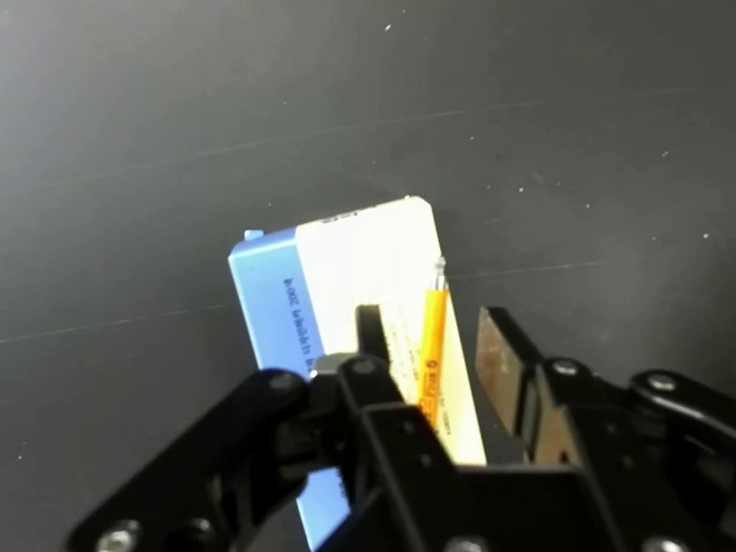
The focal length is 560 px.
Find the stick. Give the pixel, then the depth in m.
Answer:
(433, 338), 0.199 m

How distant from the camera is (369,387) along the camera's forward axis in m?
0.12

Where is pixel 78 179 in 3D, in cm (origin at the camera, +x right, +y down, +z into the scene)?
(-12.1, -4.0, 22.8)

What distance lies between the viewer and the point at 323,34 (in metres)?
0.23

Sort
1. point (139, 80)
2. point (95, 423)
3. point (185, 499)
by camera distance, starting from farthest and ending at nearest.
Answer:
point (95, 423) > point (139, 80) > point (185, 499)

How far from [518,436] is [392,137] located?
5.35 inches

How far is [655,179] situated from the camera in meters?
0.24

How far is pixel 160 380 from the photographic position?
0.24m

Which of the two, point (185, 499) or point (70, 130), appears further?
point (70, 130)

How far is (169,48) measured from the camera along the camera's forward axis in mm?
222

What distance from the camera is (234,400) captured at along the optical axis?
112 mm

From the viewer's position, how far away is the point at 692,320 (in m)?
0.26

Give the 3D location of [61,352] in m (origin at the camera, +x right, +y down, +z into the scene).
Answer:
(-0.135, 0.034, 0.240)

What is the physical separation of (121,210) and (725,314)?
265 mm

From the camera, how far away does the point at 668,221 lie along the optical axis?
0.25 metres

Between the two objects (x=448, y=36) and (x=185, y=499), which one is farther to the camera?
(x=448, y=36)

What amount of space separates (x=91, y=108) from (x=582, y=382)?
0.685ft

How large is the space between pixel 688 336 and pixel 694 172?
71 mm
